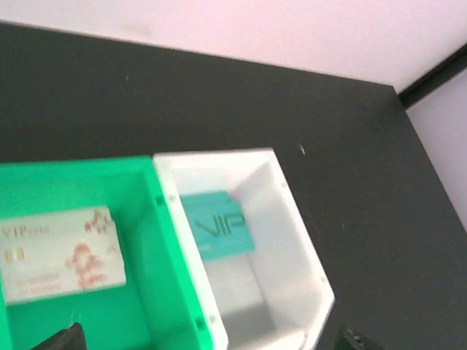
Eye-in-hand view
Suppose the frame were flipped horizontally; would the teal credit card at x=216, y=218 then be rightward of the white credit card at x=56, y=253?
No
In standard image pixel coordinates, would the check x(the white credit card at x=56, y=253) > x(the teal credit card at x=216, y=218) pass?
No
